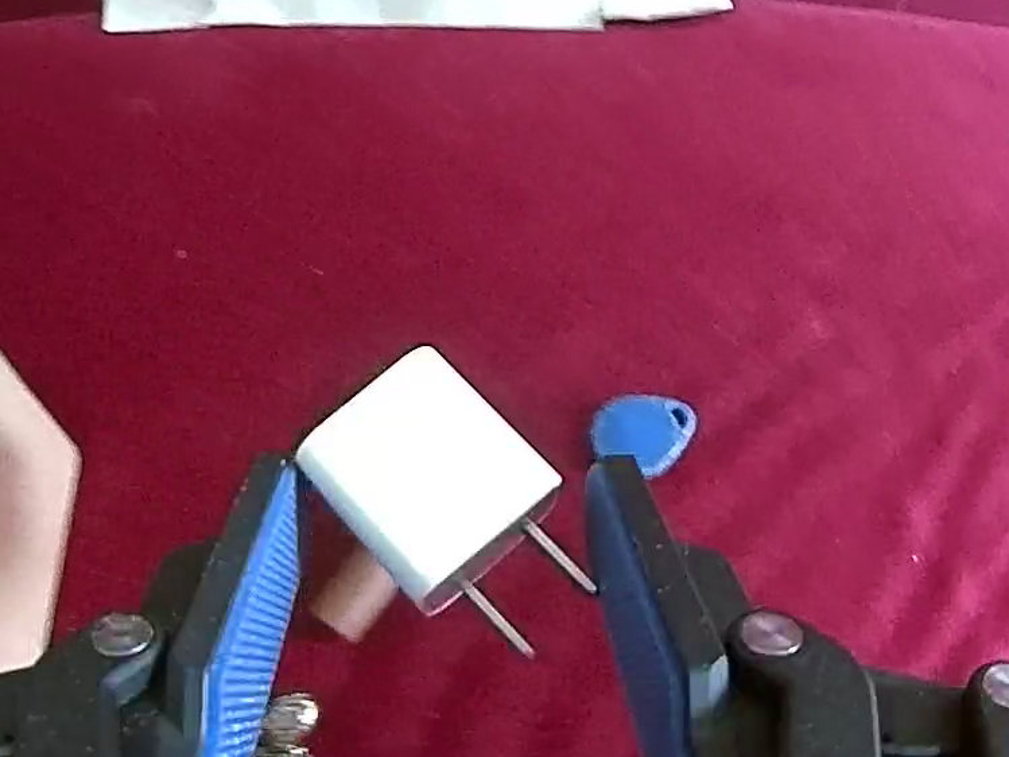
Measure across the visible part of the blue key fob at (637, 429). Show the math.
Real size ≈ 3.1 cm
Opposite edges: (595, 414), (688, 448)
Size in pixels = √((688 - 595)² + (448 - 414)²) = 99 px
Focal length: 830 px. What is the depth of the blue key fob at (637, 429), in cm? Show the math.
Distance = focal length · real size / size in pixels = 830 · 3.1 / 99 = 26.0 cm
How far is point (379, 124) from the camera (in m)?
0.334
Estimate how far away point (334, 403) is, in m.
0.260
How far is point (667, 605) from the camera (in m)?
0.080
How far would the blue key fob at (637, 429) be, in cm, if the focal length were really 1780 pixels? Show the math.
Distance = focal length · real size / size in pixels = 1780 · 3.1 / 99 = 55.7 cm
